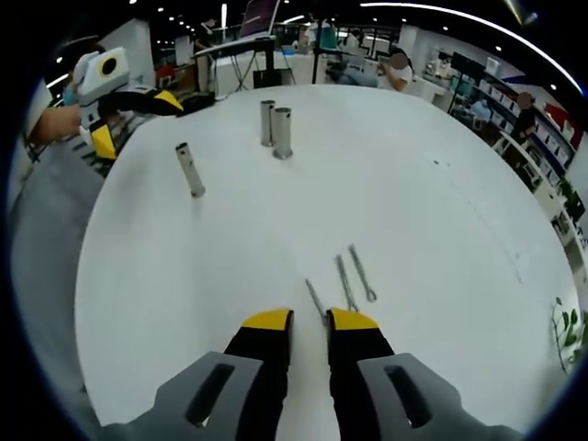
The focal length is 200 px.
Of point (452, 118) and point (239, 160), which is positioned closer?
point (239, 160)

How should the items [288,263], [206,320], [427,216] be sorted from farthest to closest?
[427,216], [288,263], [206,320]

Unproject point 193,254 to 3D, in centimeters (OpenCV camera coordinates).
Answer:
(-9.6, 2.7, 15.1)

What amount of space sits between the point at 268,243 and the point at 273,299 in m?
0.05

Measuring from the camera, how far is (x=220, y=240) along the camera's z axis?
0.16 metres

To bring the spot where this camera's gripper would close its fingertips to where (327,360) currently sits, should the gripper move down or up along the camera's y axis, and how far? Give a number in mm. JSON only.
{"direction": "down", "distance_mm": 31}

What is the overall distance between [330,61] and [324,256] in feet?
9.59

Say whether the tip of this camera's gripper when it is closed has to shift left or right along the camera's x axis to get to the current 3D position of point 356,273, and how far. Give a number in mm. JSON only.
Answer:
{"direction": "right", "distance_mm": 40}

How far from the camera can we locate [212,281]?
139 mm

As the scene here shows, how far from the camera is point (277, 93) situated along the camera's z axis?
437 millimetres

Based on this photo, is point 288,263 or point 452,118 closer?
point 288,263

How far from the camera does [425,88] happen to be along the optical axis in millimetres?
2091

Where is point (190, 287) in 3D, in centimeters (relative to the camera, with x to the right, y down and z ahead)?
(-9.1, 5.1, 13.3)

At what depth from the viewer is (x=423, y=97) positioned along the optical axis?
2225 millimetres

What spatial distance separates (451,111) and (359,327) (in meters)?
4.27

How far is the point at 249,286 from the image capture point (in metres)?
0.14

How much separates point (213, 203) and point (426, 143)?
1.312ft

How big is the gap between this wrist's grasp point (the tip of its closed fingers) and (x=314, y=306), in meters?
0.009

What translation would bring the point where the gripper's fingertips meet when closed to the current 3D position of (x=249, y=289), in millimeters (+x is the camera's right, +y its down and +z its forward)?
(-45, -13, 12)

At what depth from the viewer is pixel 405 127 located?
35.8 centimetres

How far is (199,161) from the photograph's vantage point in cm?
23.3

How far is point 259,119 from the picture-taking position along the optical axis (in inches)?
12.47

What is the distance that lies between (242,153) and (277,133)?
0.06 m

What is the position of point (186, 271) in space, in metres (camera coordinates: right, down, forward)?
(-0.098, 0.040, 0.141)

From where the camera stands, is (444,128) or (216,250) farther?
(444,128)

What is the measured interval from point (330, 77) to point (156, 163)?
2.40 m

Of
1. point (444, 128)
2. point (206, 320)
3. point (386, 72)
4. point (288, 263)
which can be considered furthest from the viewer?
point (386, 72)
